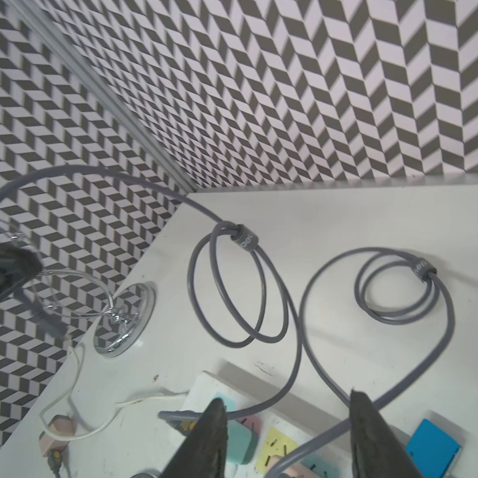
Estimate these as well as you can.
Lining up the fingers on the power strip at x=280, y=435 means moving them 0.9 centimetres right and 17.6 centimetres down.
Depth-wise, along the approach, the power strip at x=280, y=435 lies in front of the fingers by 10.0 centimetres.
